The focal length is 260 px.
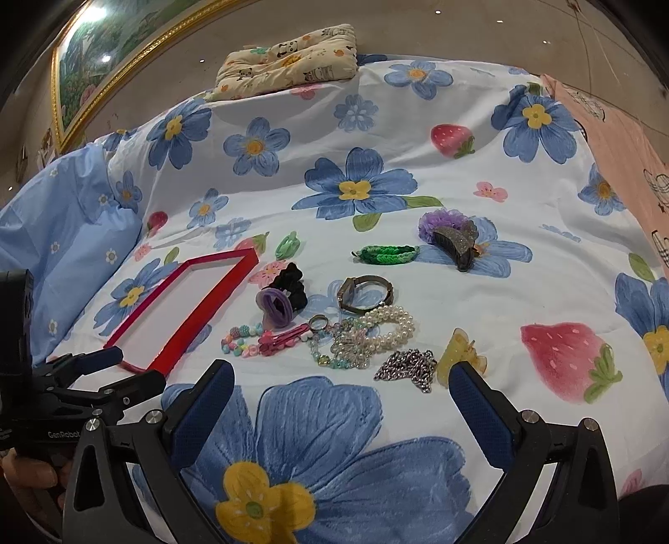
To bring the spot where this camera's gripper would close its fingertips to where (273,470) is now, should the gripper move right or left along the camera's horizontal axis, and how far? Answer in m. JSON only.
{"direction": "left", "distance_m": 0.049}

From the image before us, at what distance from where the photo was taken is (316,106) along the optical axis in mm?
537

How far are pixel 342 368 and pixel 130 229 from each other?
0.889 metres

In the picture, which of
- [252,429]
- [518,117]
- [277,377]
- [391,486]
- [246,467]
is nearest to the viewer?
[391,486]

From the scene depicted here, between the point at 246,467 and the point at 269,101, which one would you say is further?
the point at 269,101

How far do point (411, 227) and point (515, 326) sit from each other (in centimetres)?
25.6

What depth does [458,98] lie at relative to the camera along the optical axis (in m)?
0.475

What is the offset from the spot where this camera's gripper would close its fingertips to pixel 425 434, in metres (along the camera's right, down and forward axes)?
(0.057, 0.063, 0.017)

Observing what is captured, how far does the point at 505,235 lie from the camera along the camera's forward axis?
13.60 inches

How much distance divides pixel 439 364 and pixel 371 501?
0.404 ft

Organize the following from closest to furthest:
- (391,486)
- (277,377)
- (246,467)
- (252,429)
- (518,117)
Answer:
1. (391,486)
2. (246,467)
3. (252,429)
4. (277,377)
5. (518,117)

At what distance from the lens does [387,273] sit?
32.8 cm

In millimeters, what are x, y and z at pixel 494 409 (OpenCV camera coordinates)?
(53, 42, 70)

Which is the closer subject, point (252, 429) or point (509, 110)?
point (252, 429)

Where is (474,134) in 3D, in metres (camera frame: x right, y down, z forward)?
(0.332, -0.375, 0.490)

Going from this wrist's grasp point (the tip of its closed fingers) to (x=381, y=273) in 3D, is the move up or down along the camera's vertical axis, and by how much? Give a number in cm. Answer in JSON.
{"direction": "up", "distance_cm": 5.5}

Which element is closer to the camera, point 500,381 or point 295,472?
point 295,472

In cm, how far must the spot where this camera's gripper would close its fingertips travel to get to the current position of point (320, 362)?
11.4

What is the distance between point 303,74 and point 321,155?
24.9cm

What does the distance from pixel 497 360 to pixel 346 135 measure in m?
0.600

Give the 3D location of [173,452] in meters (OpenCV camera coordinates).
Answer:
(-0.052, 0.051, 0.055)

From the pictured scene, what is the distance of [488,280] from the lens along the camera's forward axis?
27.0 cm

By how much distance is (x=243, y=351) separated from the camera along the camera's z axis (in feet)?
0.876

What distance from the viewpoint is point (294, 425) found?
167mm

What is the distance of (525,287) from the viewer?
0.247 m

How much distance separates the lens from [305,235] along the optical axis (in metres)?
0.457

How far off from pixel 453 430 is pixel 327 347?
0.148 meters
